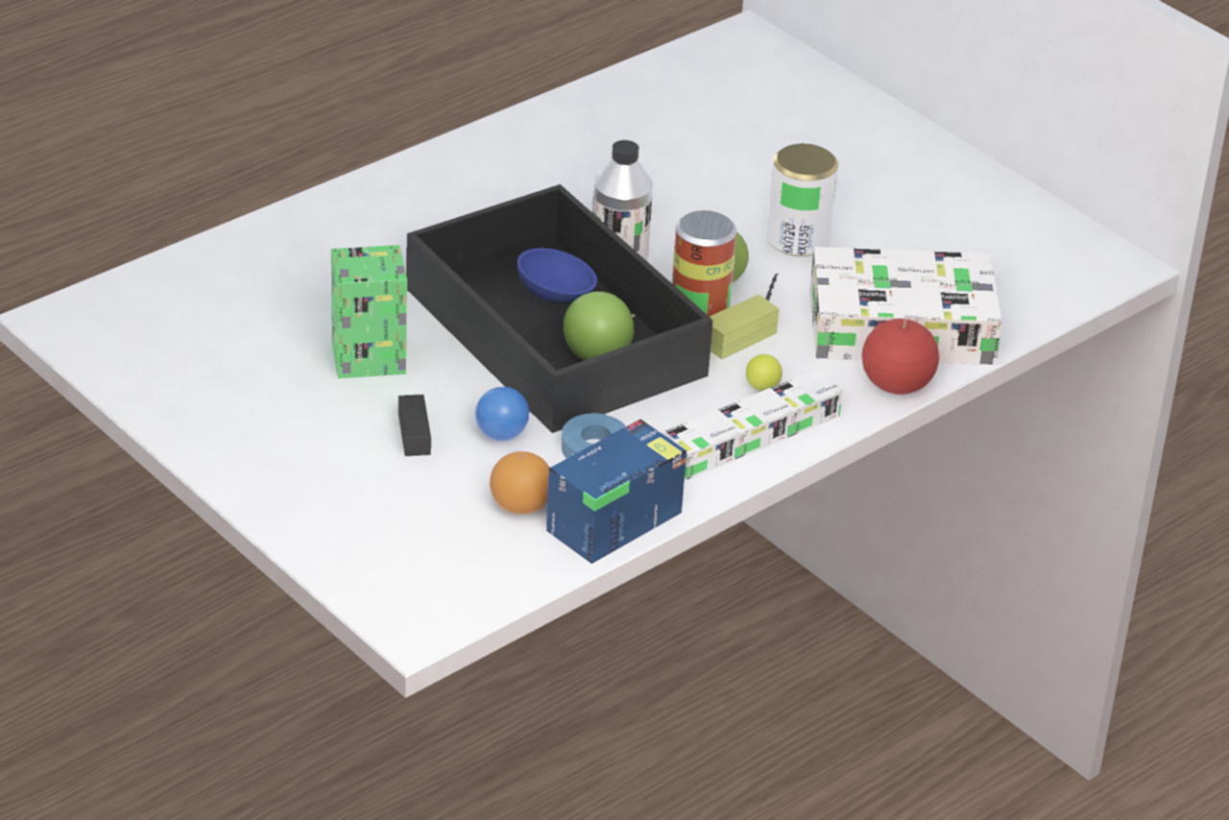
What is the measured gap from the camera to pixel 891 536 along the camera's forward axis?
4.175m

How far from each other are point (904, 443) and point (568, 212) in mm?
764

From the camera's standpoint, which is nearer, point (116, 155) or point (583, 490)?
point (583, 490)

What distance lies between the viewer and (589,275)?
3.404 metres

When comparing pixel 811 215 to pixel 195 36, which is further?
pixel 195 36

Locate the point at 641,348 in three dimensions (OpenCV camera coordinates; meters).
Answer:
(0.029, -0.065, 3.281)

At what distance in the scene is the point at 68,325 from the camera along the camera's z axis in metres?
3.385

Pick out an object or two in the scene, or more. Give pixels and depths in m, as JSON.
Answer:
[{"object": "bowl", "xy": [555, 275], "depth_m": 3.417}]

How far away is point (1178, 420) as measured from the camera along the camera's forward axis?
4.668 m

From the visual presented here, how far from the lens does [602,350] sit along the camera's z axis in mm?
3328

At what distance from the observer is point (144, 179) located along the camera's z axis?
16.562 ft

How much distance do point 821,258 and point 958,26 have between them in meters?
0.421

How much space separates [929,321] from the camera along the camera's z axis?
132.72 inches

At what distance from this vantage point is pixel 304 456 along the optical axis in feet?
10.578

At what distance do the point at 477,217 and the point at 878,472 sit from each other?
899 millimetres

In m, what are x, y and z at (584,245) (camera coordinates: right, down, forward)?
(-0.034, -0.184, 3.496)

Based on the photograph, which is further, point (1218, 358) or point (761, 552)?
point (1218, 358)

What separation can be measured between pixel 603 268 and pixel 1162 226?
64.3cm
